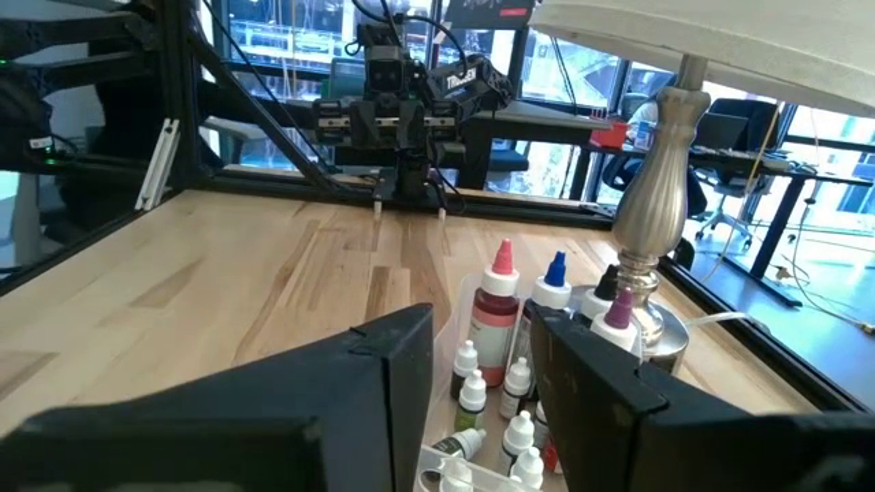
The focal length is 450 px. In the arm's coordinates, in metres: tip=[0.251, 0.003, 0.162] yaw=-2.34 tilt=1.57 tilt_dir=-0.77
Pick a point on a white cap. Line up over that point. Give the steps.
White cap: pixel (466, 354)
Spot straight below the gripper: below the image
Gap right in the image ~ 0.017 m
Gap up in the image ~ 0.164 m
Image right, in the arm's axes = (cos(yaw), sin(yaw)) = (cos(-2.34), sin(-2.34)) = (-0.696, -0.718)
Image up, in the arm's axes = (-sin(yaw), cos(yaw)) = (0.718, -0.696)
Move = gap right * image right + gap up * image up = 0.017 * (-0.696, -0.718) + 0.164 * (0.718, -0.696) = (0.106, -0.126) m
Goal = tip + move = (0.251, 0.003) + (0.106, -0.126) = (0.357, -0.123) m
Length of the move = sqrt(0.106**2 + (-0.126)**2) = 0.165 m
Lined up already (within 0.02 m)? 0.165 >= 0.02, so no
